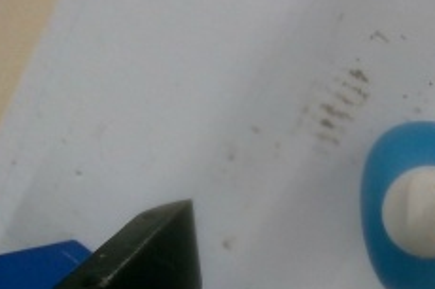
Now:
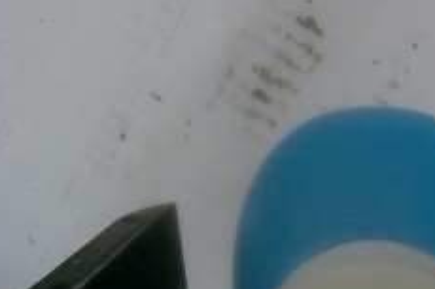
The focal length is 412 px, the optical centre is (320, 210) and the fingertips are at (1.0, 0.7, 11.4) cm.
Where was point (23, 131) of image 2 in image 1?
[162, 158]
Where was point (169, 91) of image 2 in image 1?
[263, 125]
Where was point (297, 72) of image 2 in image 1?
[352, 106]
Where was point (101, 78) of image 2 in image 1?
[216, 120]
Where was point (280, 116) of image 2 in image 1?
[341, 136]
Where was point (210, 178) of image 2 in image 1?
[294, 182]
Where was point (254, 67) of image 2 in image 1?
[322, 105]
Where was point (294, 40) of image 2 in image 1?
[348, 86]
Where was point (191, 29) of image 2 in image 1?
[279, 83]
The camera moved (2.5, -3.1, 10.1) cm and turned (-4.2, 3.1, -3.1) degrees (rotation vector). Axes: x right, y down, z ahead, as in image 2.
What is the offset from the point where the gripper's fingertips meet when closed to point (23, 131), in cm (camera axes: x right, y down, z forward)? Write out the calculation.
Match in image 1: (162, 158)
Lens distortion: small
With the camera's turn undone = (162, 158) rotated by (4.2, -3.1, 3.1) degrees = (138, 116)
Disparity in x = 138 - 23 = 115 px
Pixels from centre = 138 - 320 = -182 px
Depth = (focal length × move right - pixels from centre × move ahead) / disparity = (412 × 2.5 - (-182) × 10.1) / 115 = (1030 - (-1838.2)) / 115 = 2868.2 / 115 = 24.9 cm
Right of the camera ≈ -18.1 cm
Down from the camera ≈ -4.8 cm
From the fingertips = (right, down, depth) - fingertips = (-18.1, -4.8, 24.9) - (1.0, 0.7, 11.4) = (-19.1, -5.5, 13.5) cm
Between the fingers? no
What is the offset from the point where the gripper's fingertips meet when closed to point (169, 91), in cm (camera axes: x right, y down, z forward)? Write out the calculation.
Match in image 1: (263, 125)
Lens distortion: small
With the camera's turn undone = (263, 125) rotated by (4.2, -3.1, 3.1) degrees = (244, 88)
Disparity in x = 244 - 169 = 75 px
Pixels from centre = 244 - 320 = -76 px
Depth = (focal length × move right - pixels from centre × move ahead) / disparity = (412 × 2.5 - (-76) × 10.1) / 75 = (1030 - (-767.6)) / 75 = 1797.6 / 75 = 24.0 cm
Right of the camera = (x - centre x) × depth / focal length = (169 - 320) × 24.0 / 412 = -8.8 cm
Down from the camera = (y - centre y) × depth / focal length = (91 - 210) × 24.0 / 412 = -6.9 cm
From the fingertips = (right, down, depth) - fingertips = (-8.8, -6.9, 24.0) - (1.0, 0.7, 11.4) = (-9.8, -7.6, 12.6) cm
Between the fingers? no
